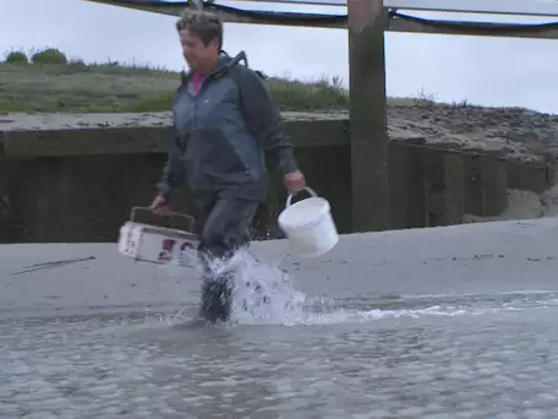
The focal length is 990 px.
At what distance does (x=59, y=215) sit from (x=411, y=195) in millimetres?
3672

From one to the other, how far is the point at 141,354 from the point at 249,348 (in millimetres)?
426

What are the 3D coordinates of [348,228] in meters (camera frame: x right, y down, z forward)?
(0.71, 0.19, 10.14)

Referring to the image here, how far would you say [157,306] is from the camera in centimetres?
610

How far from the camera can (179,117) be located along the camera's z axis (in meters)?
4.96

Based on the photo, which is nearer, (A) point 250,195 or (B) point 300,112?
(A) point 250,195

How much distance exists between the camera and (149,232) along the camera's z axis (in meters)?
4.79

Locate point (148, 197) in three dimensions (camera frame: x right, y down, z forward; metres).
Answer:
(-1.32, -0.12, 10.00)

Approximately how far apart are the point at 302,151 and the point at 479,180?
195cm

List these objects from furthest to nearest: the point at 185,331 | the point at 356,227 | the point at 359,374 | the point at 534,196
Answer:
the point at 534,196 → the point at 356,227 → the point at 185,331 → the point at 359,374

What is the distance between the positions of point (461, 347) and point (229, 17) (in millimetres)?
8166

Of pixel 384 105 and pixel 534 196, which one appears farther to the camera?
pixel 534 196

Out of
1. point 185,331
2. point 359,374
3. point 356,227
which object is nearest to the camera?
point 359,374

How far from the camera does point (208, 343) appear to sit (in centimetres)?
416

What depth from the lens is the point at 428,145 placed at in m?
10.6

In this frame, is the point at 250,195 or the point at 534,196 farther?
the point at 534,196

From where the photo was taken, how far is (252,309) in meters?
5.06

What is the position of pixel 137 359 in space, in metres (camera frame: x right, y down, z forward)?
(-0.53, 0.57, 3.72)

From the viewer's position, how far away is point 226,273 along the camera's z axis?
15.8 ft

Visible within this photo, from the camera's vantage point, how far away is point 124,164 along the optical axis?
32.4 ft

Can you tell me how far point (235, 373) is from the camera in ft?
10.9

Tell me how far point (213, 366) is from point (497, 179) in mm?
7721

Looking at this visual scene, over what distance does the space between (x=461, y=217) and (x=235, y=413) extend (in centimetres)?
792
